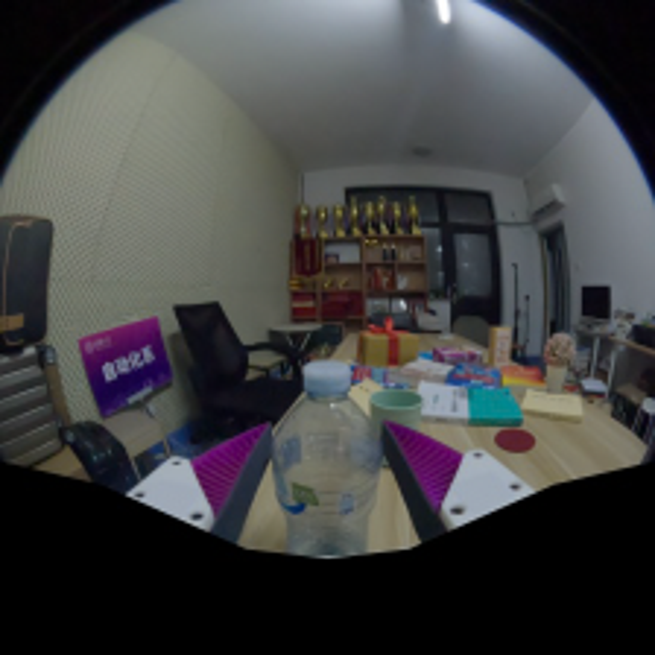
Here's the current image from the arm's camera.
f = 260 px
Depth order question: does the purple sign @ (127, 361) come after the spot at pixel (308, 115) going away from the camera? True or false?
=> False
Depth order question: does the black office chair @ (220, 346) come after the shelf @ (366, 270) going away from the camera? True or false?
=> False
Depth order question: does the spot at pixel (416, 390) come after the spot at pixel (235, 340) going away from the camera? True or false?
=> False
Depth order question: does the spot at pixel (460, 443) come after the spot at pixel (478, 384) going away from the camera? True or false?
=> False
